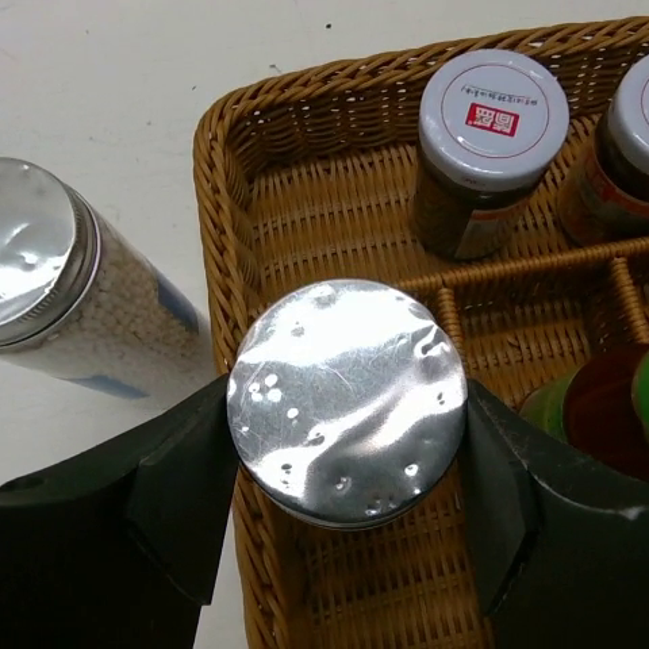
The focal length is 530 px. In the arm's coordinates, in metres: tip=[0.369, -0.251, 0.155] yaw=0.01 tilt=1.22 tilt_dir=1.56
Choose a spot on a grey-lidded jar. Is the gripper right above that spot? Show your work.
Grey-lidded jar: pixel (49, 294)
Going straight down, the gripper lands at: (349, 389)
Gap right in the picture ~ -0.085 m
Gap up in the picture ~ 0.025 m
Picture right, in the arm's axes = (cos(yaw), sin(yaw)) = (cos(0.01), sin(0.01)) = (1.000, 0.010)
Picture up, in the arm's axes = (-sin(yaw), cos(yaw)) = (-0.010, 1.000)
Move = gap right * picture right + gap up * picture up = -0.085 * (1.000, 0.010) + 0.025 * (-0.010, 1.000) = (-0.085, 0.024) m
Goal = tip + move = (0.369, -0.251) + (-0.085, 0.024) = (0.284, -0.227) m
Length of the move = sqrt((-0.085)**2 + 0.024**2) = 0.088 m
Lined up (within 0.02 m)? 0.088 >= 0.02, so no
